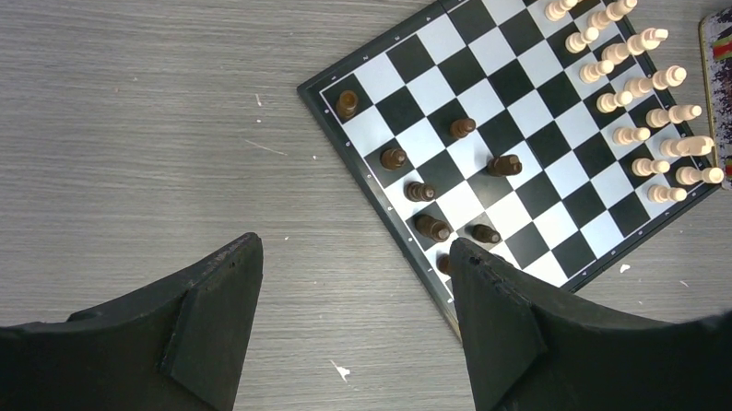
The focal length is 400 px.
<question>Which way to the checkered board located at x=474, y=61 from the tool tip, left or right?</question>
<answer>right</answer>
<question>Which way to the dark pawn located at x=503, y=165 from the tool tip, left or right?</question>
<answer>right</answer>
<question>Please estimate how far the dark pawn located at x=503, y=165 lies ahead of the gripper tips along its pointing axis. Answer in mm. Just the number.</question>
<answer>136</answer>
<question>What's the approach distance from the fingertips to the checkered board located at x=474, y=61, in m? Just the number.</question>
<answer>0.221</answer>
